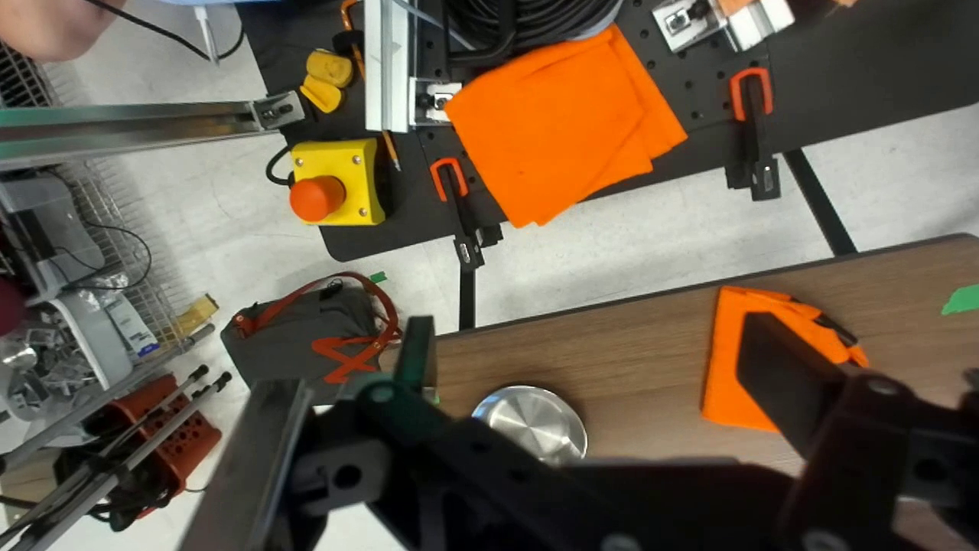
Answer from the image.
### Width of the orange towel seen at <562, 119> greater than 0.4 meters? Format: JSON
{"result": false}

